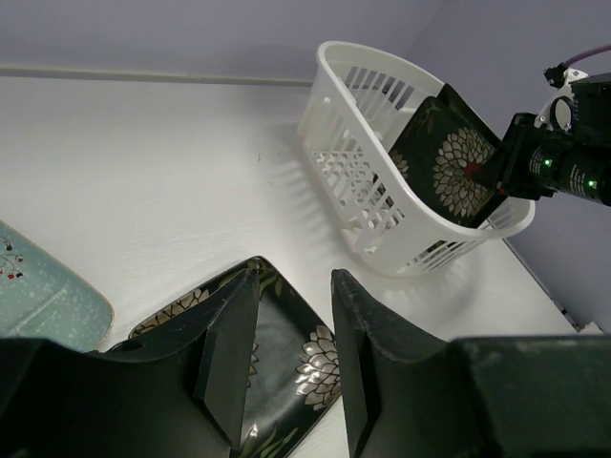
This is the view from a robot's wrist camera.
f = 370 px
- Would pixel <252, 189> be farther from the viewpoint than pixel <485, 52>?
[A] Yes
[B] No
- B
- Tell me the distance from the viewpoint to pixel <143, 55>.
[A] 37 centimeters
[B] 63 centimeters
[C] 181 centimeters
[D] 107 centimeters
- B
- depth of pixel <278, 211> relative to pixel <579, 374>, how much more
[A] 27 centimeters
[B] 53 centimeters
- B
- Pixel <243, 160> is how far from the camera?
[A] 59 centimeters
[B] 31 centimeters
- A
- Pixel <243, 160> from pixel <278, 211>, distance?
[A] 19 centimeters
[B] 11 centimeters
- B
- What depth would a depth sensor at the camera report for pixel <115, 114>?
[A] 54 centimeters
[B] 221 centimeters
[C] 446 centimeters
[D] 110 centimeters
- A
